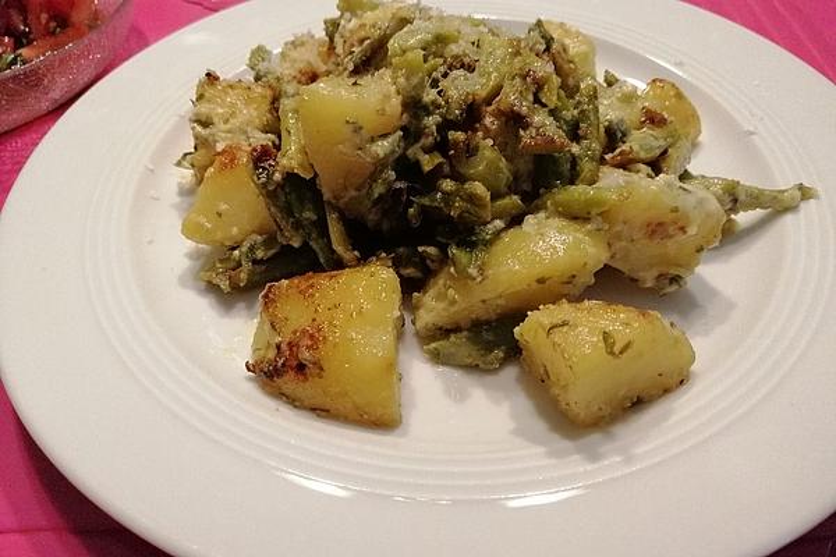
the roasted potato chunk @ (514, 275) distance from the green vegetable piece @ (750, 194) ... 78 millimetres
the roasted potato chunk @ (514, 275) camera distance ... 320 millimetres
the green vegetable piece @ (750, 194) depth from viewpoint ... 353 millimetres
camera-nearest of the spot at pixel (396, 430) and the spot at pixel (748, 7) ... the spot at pixel (396, 430)
